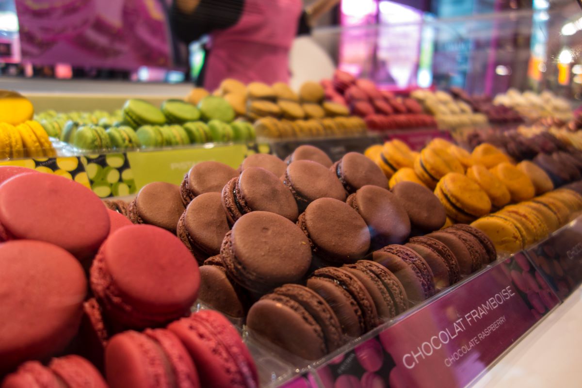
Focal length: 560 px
Question: How far away from the viewer does the macaron @ (143,277) sit in metres?
Answer: 0.244

Question: For this image, determine the depth of the green macaron @ (142,113). Use metres.
Answer: 0.511

Question: Depth to point (471,259), please. Use metres.
Answer: 0.352

Question: Camera-to-point (60,237) range in metres?
Answer: 0.251

Question: Range to point (142,239) in metres?
Answer: 0.254

Question: How far off is point (2,283) from whoever took this picture in metres?
Answer: 0.225

Question: I want to know how far the macaron @ (143,277) is from the green macaron @ (142,113). Use metres.
Answer: 0.297

